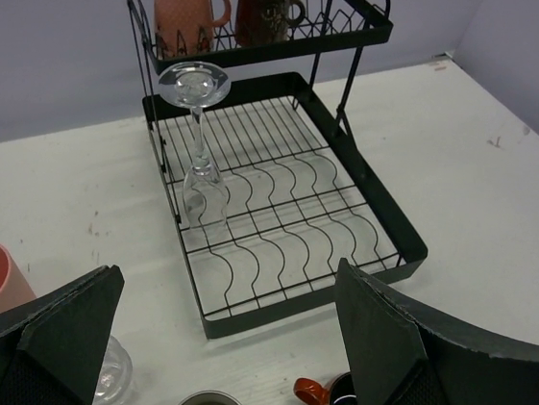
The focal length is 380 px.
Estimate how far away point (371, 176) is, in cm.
52.8
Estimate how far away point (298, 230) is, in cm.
53.5
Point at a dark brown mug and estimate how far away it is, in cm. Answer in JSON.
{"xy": [262, 17], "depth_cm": 42.9}
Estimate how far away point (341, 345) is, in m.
0.45
